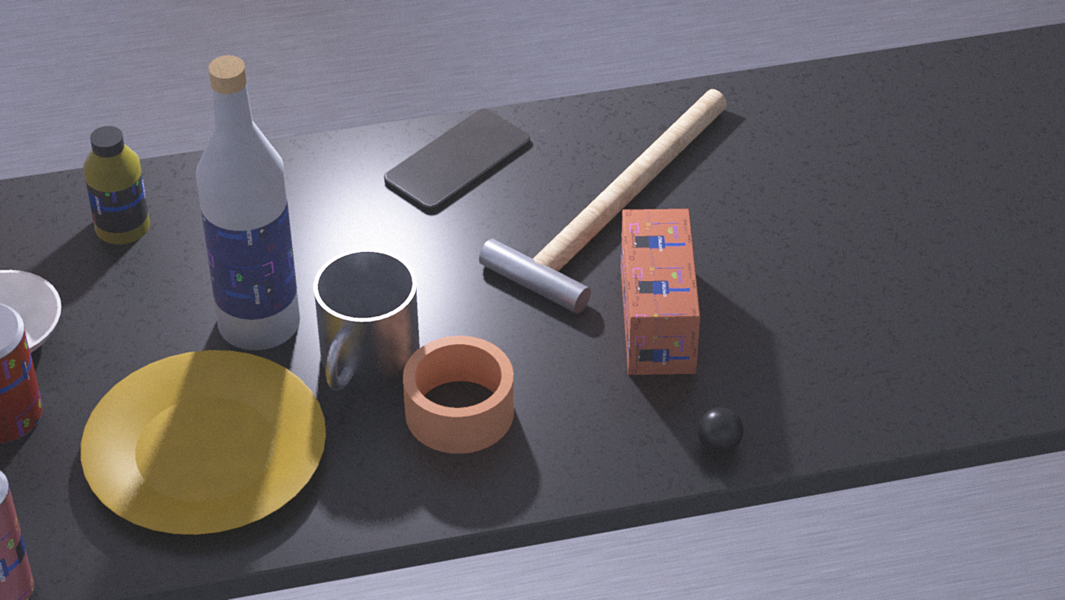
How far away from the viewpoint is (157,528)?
1.89 metres

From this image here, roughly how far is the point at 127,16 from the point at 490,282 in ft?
5.94

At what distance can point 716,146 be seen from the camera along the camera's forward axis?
2.25 m

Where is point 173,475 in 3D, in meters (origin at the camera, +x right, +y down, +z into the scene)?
(-0.310, 0.151, 1.944)

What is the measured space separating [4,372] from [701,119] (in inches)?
29.15

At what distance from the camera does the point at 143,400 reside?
2.00 meters

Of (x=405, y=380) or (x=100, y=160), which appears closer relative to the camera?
(x=405, y=380)

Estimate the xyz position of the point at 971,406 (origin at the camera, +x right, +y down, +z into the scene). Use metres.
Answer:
(0.390, 0.095, 2.003)

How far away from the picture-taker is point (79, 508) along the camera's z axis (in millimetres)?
1924

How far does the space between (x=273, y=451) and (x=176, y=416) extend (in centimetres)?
9.8

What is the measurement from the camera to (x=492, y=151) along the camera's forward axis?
2.23 metres

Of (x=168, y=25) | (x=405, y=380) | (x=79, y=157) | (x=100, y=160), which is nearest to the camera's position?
(x=405, y=380)

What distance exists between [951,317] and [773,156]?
0.877ft

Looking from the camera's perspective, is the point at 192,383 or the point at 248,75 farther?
the point at 248,75

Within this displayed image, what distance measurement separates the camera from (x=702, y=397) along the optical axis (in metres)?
2.01

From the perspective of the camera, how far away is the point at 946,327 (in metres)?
2.07

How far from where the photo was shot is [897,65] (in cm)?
233.7
